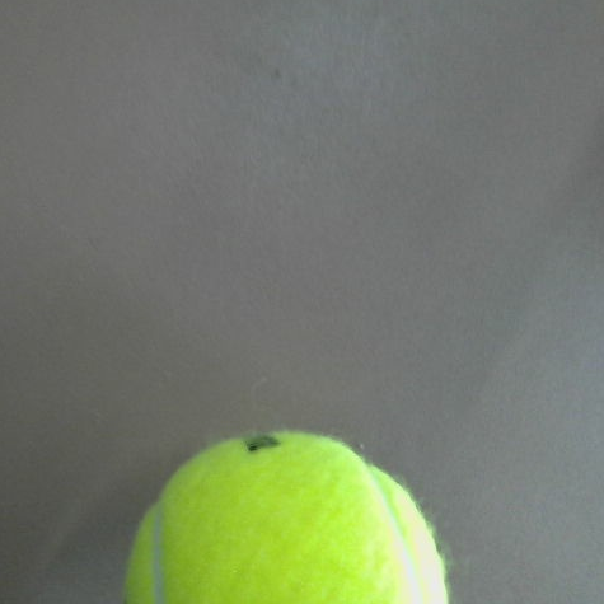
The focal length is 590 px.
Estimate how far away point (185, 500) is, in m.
0.142
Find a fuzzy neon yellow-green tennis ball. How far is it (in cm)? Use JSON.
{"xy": [277, 518], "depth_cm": 13.0}
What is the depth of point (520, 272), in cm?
20.4
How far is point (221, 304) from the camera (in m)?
0.190
